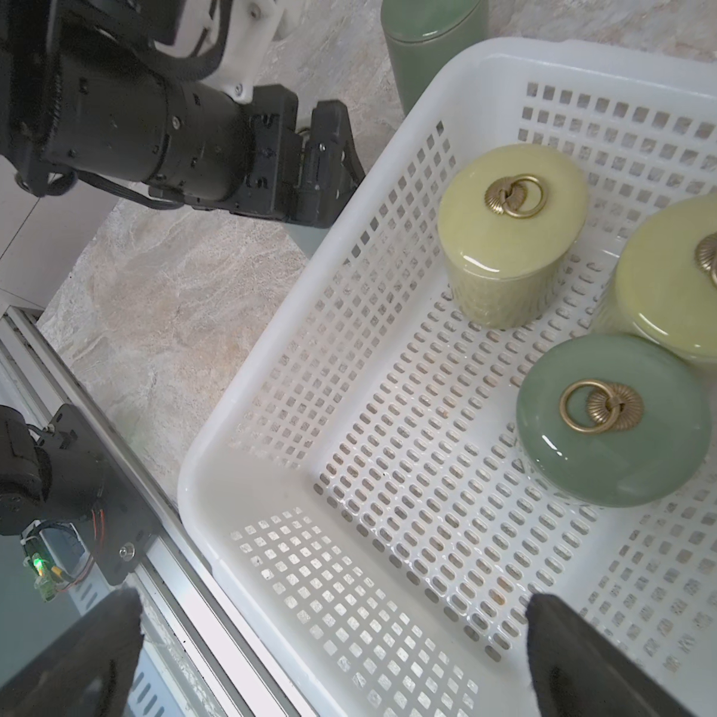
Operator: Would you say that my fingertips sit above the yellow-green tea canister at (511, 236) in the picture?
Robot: No.
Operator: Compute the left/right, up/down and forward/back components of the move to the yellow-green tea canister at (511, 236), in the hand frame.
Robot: Right by 100 mm / up by 52 mm / forward by 175 mm.
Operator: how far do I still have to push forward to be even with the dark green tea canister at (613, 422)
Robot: Approximately 97 mm.
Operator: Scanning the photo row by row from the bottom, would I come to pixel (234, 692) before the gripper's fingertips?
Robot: Yes.
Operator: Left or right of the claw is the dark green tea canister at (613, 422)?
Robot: Right.
